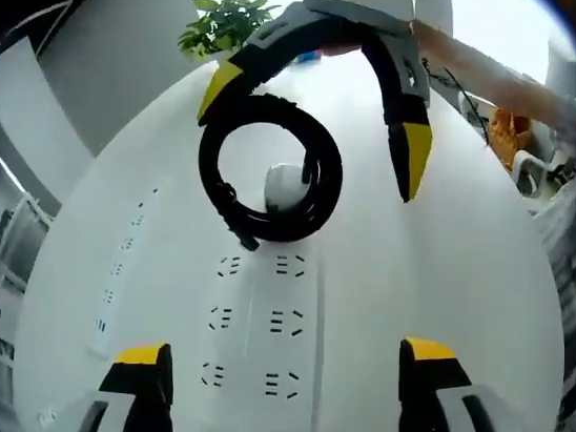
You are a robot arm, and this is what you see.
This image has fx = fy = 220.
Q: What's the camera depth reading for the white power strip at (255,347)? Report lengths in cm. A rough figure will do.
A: 15
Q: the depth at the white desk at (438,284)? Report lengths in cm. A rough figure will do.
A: 17
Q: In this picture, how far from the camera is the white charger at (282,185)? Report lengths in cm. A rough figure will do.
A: 17
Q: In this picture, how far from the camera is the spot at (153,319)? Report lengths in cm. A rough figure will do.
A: 19
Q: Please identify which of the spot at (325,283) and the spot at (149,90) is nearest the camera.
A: spot at (325,283)
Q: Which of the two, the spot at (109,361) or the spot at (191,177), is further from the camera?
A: spot at (191,177)
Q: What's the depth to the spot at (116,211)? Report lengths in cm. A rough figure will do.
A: 32
